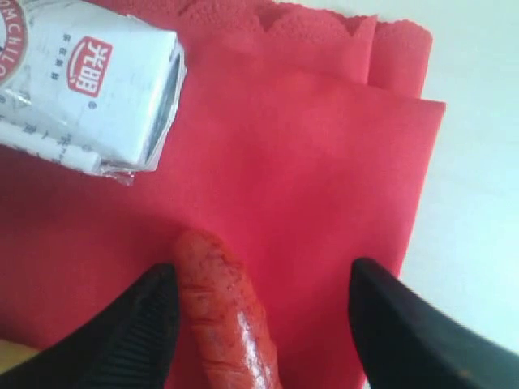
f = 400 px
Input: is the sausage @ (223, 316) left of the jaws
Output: Yes.
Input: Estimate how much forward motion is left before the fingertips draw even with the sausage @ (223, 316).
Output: Roughly 16 mm ahead of the tips.
